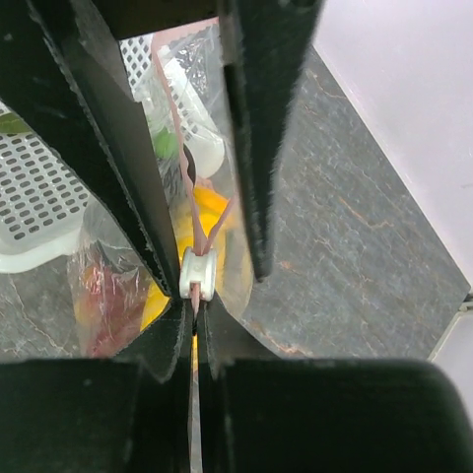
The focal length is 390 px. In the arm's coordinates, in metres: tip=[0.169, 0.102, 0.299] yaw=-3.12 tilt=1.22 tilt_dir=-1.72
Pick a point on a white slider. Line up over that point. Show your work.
White slider: pixel (198, 272)
Where the gripper would land: (81, 338)
Gap right in the image ≈ -0.012 m (measured parallel to the ground, though from here the point appears right of the landing spot)
Gap up in the image ≈ 0.000 m
Image right, in the arm's axes = (cos(yaw), sin(yaw)) = (cos(-3.12), sin(-3.12)) = (-1.000, -0.022)
Image up, in the arm's axes = (-sin(yaw), cos(yaw)) = (0.022, -1.000)
Move = gap right · image right + gap up · image up = -0.012 · (-1.000, -0.022) + 0.000 · (0.022, -1.000) = (0.012, 0.000) m
New position = tip + move = (0.169, 0.102) + (0.012, 0.000) = (0.181, 0.102) m
Distance to move = √(0.012² + 0.000²) = 0.012 m
Lined up before the move (within 0.02 m)? 0.012 < 0.02, so yes
